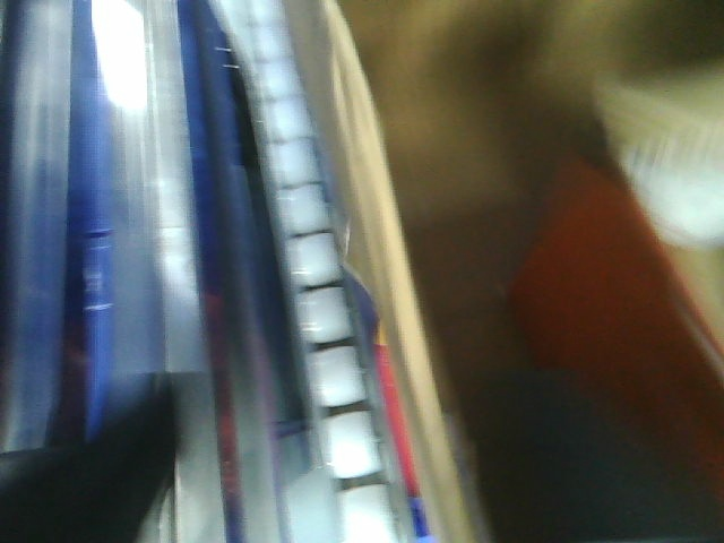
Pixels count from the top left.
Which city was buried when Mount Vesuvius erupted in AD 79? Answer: Pompeii was buried by that eruption, along with nearby towns such as Herculaneum.
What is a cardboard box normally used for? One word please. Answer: Storage
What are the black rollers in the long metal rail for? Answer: The rollers in that rail are white, not black, and they let items roll or slide along it.
The spot at [588, 428] — depth? Answer: about 3.7 in
Any idea how far the spot at [420, 454] is from the spot at [637, 358]? Answer: about 3.8 in
which is nearer, the white roller track at [322, 341] or the spot at [577, 510] Answer: the spot at [577, 510]
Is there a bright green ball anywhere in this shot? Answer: No, there's no bright green ball in view.
Nearer to camera: the spot at [183, 347], or the spot at [420, 454]? Answer: the spot at [420, 454]
